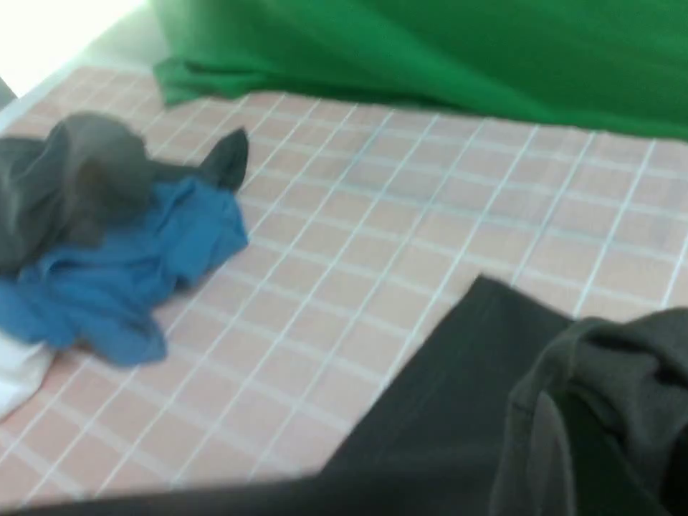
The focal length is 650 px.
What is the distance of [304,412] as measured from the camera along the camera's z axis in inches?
17.36

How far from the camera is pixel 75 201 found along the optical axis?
0.510 metres

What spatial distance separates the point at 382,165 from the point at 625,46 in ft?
0.714

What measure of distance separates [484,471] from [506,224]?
19.9 centimetres

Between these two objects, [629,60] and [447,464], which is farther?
[629,60]

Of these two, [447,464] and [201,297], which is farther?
[201,297]

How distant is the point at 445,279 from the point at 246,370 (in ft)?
0.531

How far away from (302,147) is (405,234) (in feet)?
0.585

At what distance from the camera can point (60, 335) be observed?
0.521 meters

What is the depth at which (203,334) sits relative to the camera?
0.519 meters

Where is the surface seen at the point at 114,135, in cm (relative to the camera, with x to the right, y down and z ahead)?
(-17.9, -9.6, 51.7)

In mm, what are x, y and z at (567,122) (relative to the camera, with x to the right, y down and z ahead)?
(190, -115, 549)

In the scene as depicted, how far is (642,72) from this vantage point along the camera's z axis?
0.490 metres

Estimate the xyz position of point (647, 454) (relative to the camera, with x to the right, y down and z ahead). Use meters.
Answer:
(0.042, 0.027, 0.089)

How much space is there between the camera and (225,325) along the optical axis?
1.704 ft

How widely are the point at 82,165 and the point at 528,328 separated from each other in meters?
0.346

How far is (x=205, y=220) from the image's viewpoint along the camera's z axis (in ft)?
1.812

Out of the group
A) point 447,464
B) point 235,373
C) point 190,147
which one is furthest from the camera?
point 190,147

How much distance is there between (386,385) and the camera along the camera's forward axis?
433 mm

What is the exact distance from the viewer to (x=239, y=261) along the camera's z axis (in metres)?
0.565

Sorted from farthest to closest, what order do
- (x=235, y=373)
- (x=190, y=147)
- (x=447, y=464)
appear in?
1. (x=190, y=147)
2. (x=235, y=373)
3. (x=447, y=464)

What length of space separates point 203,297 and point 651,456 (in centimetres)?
48.6
